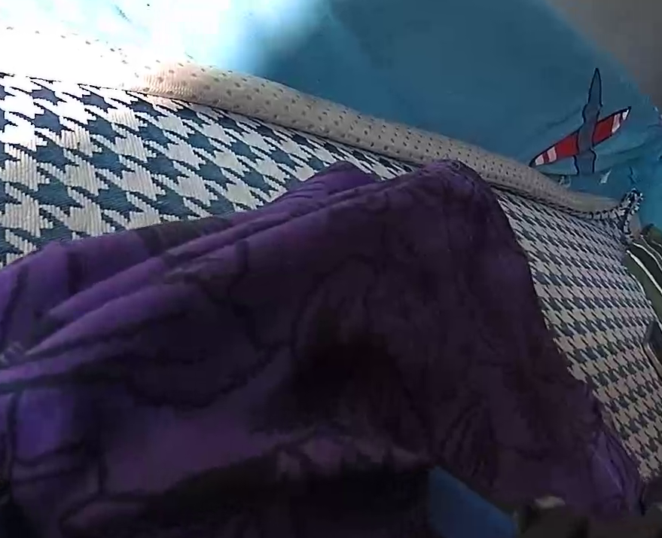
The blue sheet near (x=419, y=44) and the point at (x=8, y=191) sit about 30.5 cm from each other.
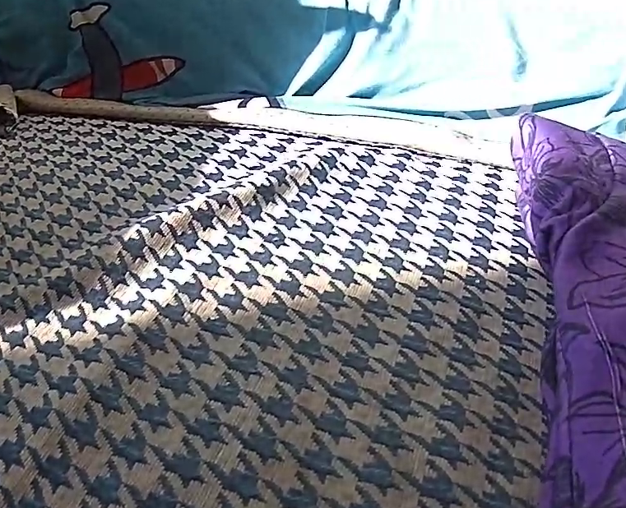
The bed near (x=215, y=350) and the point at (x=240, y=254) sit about 8.6 cm from each other.
